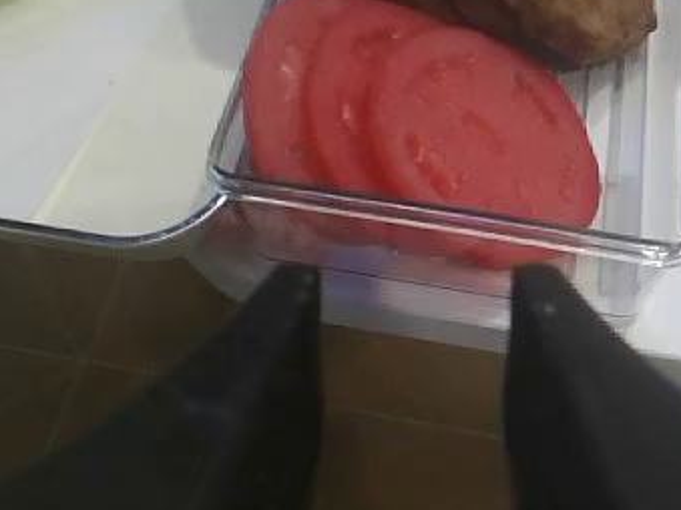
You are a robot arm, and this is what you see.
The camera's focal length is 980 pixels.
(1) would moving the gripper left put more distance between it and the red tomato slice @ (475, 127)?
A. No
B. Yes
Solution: B
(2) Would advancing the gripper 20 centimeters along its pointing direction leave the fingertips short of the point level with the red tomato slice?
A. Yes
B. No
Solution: B
